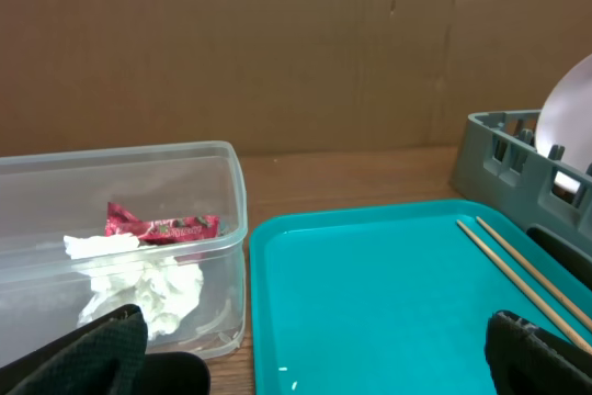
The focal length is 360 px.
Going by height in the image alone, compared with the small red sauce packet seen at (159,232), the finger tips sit lower.
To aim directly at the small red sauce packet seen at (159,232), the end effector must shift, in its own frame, down.
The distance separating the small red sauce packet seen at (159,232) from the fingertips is 0.290 m.
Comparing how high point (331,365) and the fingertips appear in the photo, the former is lower.
